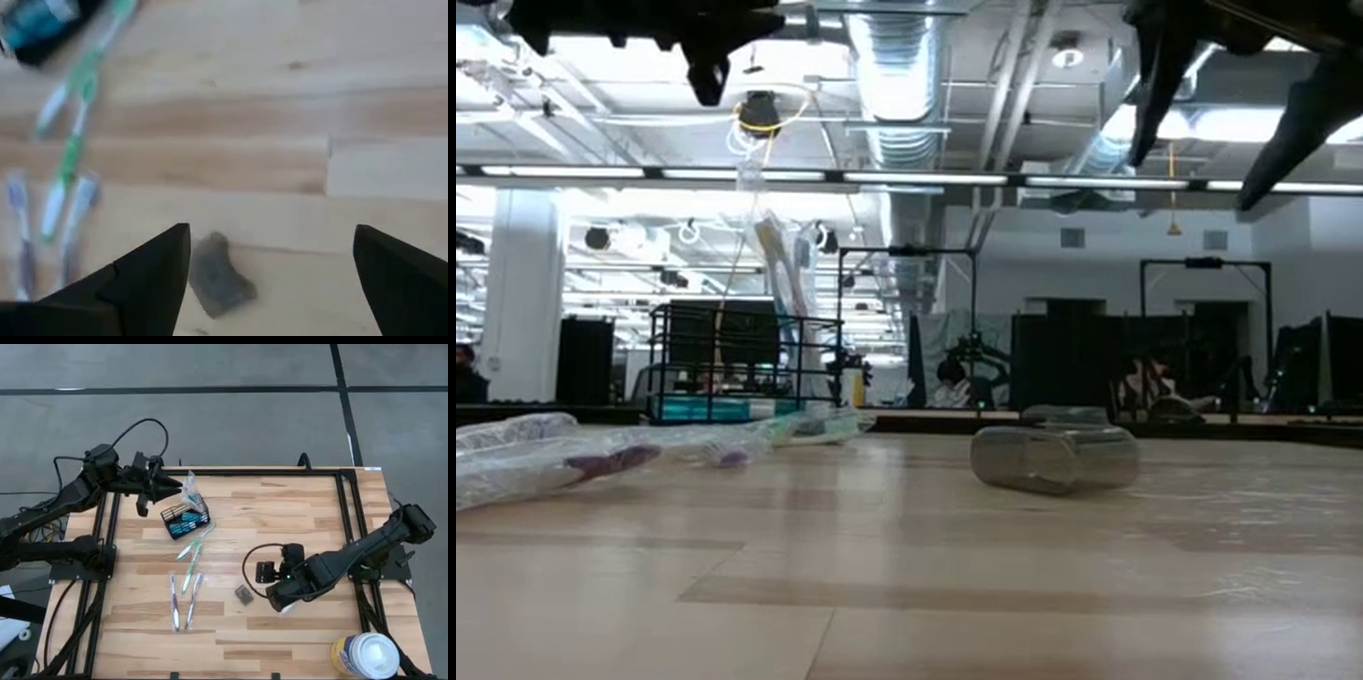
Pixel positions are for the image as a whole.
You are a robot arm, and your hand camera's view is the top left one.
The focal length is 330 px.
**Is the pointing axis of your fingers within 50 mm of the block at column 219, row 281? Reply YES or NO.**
NO.

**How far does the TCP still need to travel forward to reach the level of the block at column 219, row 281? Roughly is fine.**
About 0.13 m along the axis.

